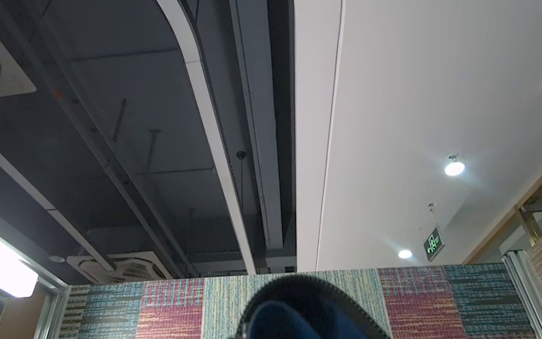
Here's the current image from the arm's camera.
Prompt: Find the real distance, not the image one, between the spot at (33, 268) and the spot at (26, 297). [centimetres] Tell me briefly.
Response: ~5 centimeters

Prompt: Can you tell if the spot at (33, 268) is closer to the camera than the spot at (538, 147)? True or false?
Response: true

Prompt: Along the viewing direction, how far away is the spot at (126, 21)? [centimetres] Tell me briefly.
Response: Somewhere near 244 centimeters.

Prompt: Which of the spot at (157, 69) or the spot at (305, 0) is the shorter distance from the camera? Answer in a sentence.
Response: The spot at (305, 0) is nearer.

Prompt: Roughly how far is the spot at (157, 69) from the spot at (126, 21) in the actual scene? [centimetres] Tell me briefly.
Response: About 42 centimeters, straight-line.

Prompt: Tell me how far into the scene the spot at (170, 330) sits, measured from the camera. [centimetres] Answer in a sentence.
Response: It's 77 centimeters away.

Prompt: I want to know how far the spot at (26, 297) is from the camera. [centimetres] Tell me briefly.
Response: Approximately 67 centimeters.

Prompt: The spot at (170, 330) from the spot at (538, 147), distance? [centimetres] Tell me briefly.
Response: Roughly 252 centimeters.

